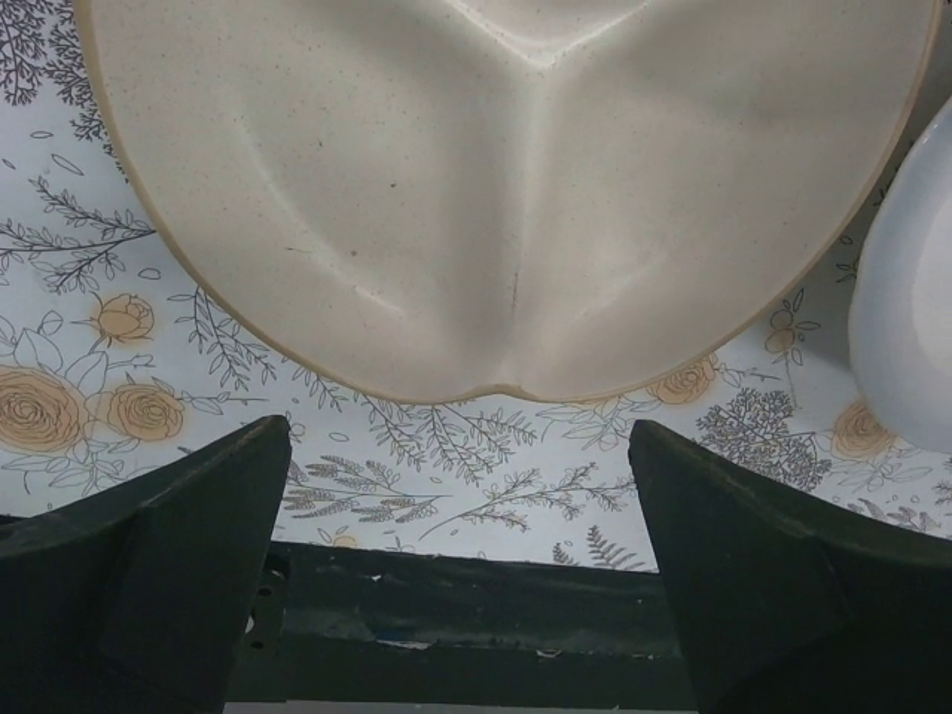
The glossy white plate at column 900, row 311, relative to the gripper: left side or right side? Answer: right
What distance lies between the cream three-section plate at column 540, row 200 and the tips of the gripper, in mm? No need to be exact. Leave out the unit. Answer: 70
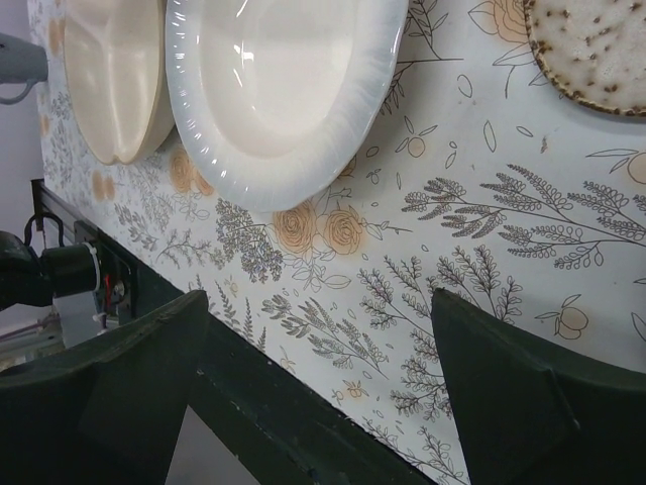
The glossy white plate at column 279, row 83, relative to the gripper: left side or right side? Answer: left
